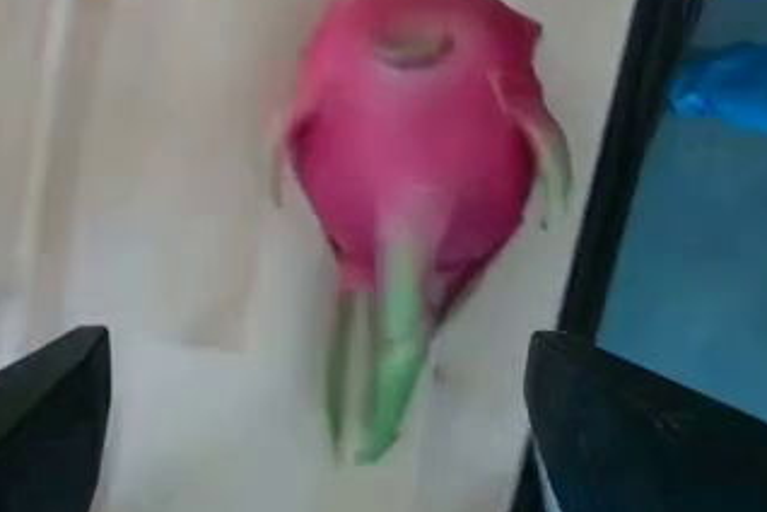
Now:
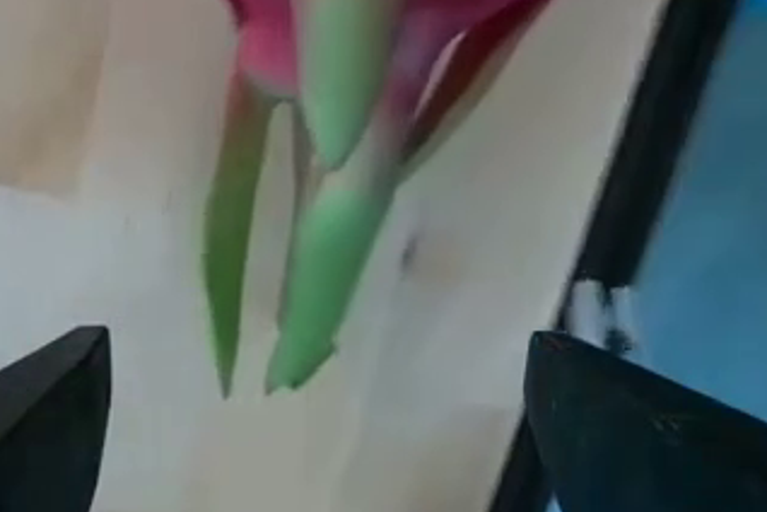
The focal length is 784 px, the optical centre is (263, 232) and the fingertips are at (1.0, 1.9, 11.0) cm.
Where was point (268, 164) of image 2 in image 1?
[355, 326]
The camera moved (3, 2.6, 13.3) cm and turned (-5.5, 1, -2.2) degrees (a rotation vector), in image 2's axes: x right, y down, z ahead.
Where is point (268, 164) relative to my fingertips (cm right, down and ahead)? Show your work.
Same point in image 1: (355, 326)
Lens distortion: small
Corrected for the turn = (355, 326) rotated by (5.5, -1, 2.2) degrees = (338, 253)
Disparity in y = 253 - 164 = 89 px
Pixels from centre = 253 - 232 = 21 px
Depth = (focal length × move down - pixels from centre × move ahead) / disparity = (784 × 2.6 - 21 × 13.3) / 89 = (2038.4 - 279.3) / 89 = 1759.1 / 89 = 19.8 cm
Right of the camera = (x - centre x) × depth / focal length = (268 - 263) × 19.8 / 784 = 0.1 cm
Down from the camera = (y - centre y) × depth / focal length = (164 - 232) × 19.8 / 784 = -1.7 cm
Offset = (right, down, depth) - fingertips = (0.1, -1.7, 19.8) - (1.0, 1.9, 11.0) = (-0.9, -3.6, 8.8) cm
Would closing now pinch that exact spot? no
